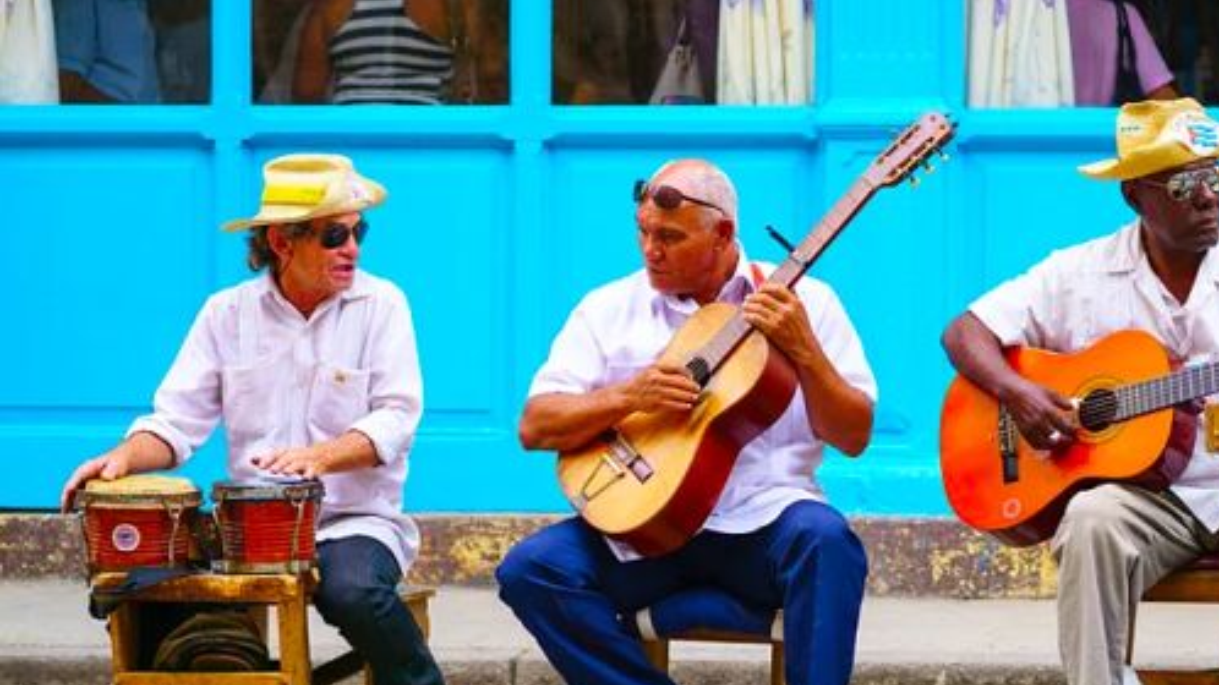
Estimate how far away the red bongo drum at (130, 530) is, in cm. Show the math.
Endpoints: (75, 503), (202, 503)
Actual span ≈ 29.0 cm
Apparent span = 202 - 75 = 127 px
Focal length ≈ 5710 px
Depth = focal length * actual span / apparent span = 5710 * 29.0 / 127 = 1303.9 cm
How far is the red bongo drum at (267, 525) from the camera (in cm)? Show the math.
Endpoints: (214, 524), (317, 524)
Actual span ≈ 23.6 cm
Apparent span = 317 - 214 = 103 px
Depth = focal length * actual span / apparent span = 5710 * 23.6 / 103 = 1308.3 cm
